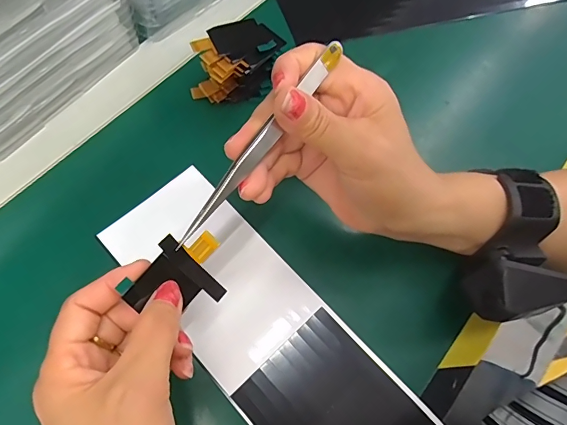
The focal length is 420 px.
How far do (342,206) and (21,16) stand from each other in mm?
225

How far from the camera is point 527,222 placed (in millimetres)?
260

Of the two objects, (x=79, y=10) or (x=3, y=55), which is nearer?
(x=3, y=55)

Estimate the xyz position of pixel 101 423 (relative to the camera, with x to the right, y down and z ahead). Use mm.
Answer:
(-69, 80, 155)

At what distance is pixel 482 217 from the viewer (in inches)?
9.96

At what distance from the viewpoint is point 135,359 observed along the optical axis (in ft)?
0.552

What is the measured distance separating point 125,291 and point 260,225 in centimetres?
14.0

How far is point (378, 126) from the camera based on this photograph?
8.61 inches

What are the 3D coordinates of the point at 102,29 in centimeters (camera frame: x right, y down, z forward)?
(-13.7, -13.8, 30.9)

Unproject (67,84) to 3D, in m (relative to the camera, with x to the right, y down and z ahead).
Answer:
(-0.163, -0.097, 0.307)

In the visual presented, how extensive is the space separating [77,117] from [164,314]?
7.95 inches

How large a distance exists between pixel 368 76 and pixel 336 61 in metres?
0.018

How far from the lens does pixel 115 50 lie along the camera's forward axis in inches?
13.08

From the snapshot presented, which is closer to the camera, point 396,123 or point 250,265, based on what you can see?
point 396,123

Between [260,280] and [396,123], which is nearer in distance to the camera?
[396,123]

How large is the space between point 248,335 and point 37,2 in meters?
0.245

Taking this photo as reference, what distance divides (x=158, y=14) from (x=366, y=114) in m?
0.216

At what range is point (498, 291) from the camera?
9.50 inches

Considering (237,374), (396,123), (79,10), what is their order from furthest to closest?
(79,10)
(237,374)
(396,123)

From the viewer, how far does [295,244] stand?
1.055ft

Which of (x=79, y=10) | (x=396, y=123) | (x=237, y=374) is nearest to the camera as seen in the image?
(x=396, y=123)

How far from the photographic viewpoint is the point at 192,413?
0.257 m

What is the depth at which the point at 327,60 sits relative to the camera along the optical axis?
0.219 meters
